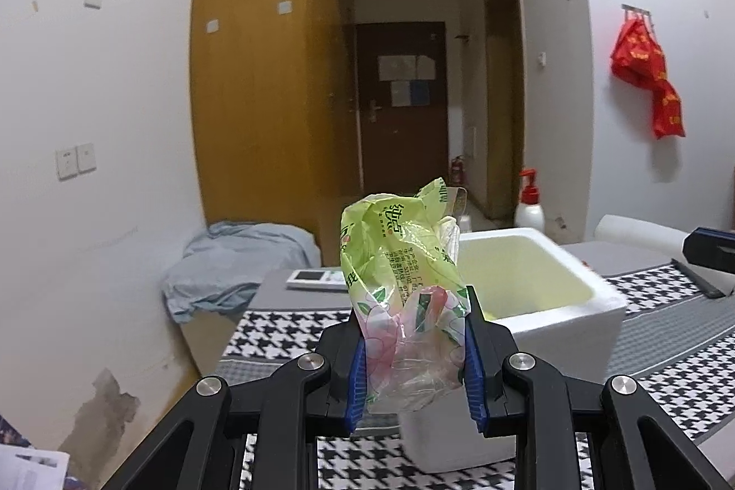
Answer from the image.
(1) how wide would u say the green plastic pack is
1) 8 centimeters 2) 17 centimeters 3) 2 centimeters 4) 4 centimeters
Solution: 4
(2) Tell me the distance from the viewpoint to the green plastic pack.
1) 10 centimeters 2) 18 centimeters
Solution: 1
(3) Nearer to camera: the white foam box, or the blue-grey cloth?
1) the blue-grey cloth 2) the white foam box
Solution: 2
